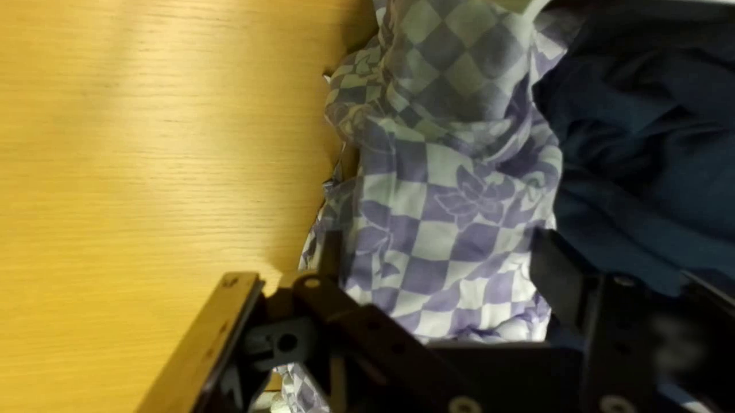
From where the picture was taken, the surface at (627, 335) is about 0.091 m away.
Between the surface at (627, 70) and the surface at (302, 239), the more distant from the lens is the surface at (302, 239).
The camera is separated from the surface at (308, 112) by 0.304 m.
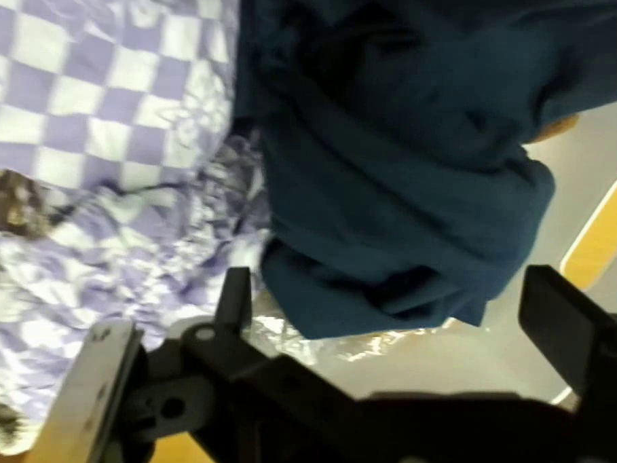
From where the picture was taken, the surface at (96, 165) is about 0.207 m away.
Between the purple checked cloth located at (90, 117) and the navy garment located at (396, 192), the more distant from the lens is the navy garment.
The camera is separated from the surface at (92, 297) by 0.232 m.
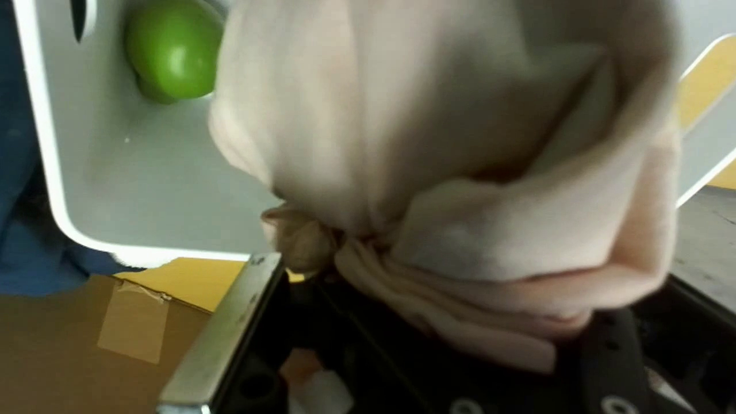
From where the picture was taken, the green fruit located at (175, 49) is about 0.243 m away.
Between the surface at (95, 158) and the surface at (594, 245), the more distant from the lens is the surface at (95, 158).
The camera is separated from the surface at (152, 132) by 0.281 m.
